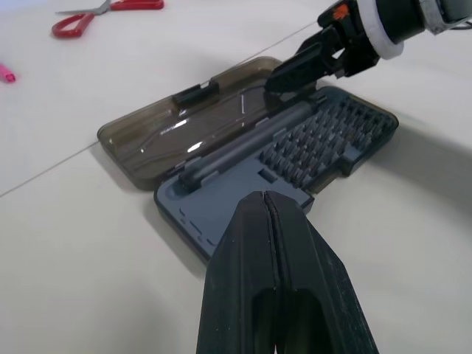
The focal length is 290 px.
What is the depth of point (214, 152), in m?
0.230
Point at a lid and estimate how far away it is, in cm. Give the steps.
Location: (151, 141)
Opposite edges: (116, 162), (268, 94)
Apparent span = sqrt((268 - 116)^2 + (162 - 94)^2) = 167 px
Actual span ≈ 16.3 cm
Depth = focal length * actual span / apparent span = 290 * 16.3 / 167 = 28.3 cm
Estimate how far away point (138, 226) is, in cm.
21.1
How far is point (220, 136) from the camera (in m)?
0.264
